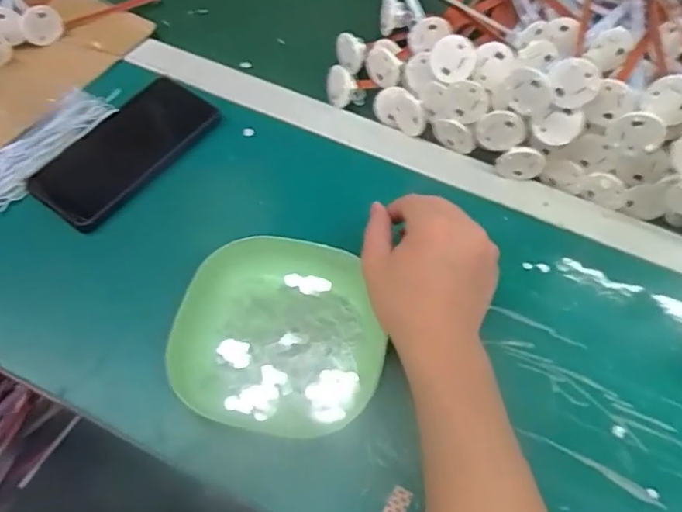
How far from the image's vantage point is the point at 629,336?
0.433 meters

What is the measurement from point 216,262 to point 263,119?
173 mm

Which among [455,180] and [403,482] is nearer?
[403,482]

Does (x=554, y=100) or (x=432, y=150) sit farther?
(x=432, y=150)

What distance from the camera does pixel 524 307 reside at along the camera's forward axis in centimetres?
44.0

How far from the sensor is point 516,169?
49.4 centimetres

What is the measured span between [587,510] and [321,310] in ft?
0.723

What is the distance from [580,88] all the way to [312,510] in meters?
0.357

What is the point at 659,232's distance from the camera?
48.6 cm

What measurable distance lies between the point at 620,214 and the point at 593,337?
123 mm

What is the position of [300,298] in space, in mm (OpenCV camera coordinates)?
(-31, 32, 431)

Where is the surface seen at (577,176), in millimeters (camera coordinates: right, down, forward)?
(202, -68, 489)

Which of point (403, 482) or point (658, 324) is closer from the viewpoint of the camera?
point (403, 482)

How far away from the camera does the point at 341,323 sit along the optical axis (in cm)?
41.8

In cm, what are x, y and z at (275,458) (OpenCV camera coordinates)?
(-4.4, 13.5, 38.1)

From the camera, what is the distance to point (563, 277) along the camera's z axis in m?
0.456

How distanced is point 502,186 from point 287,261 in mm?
205

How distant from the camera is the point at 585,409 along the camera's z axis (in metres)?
0.401

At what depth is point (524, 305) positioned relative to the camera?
44.0cm

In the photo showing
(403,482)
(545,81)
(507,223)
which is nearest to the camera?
(403,482)

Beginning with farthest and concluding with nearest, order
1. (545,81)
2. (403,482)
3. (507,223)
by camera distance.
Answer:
(507,223)
(545,81)
(403,482)

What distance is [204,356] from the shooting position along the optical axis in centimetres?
39.8

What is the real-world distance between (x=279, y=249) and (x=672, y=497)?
31.2 cm
